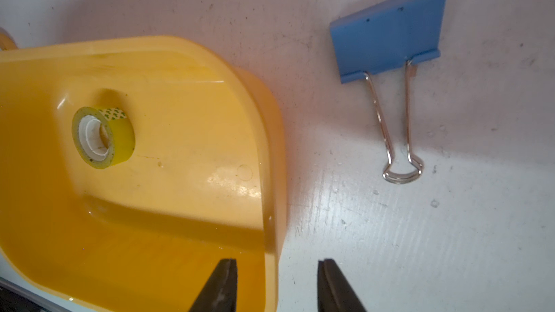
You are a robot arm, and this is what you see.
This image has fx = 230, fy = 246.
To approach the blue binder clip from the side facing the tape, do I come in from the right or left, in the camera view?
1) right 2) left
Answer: 2
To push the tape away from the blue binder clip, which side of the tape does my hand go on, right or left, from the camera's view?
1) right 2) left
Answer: 1
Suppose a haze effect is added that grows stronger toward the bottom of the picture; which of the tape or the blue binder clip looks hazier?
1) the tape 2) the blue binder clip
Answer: 1
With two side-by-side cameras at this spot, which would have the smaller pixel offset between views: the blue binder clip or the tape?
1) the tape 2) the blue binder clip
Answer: 1
